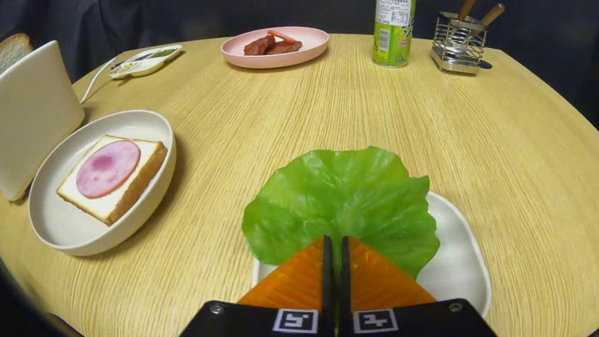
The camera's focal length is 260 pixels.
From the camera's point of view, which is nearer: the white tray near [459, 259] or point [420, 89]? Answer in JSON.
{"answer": "white tray near [459, 259]"}
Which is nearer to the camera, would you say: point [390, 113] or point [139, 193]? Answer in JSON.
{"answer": "point [139, 193]"}
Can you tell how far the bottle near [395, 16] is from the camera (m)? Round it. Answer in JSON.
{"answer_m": 0.31}
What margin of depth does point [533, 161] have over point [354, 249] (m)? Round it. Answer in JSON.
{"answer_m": 0.08}
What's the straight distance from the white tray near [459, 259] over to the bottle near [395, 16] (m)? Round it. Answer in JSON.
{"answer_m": 0.38}
